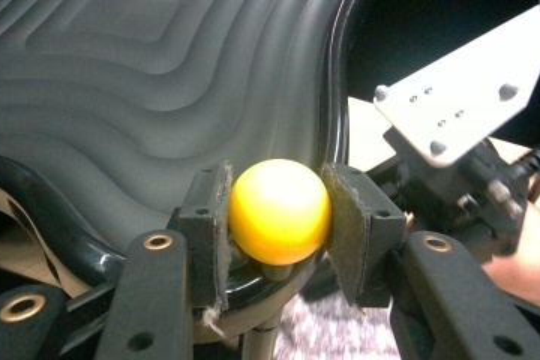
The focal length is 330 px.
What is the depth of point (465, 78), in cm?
12.4
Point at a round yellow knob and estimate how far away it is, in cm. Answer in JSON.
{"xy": [278, 210], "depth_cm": 8.7}
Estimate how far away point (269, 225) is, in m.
0.087
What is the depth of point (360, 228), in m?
0.075
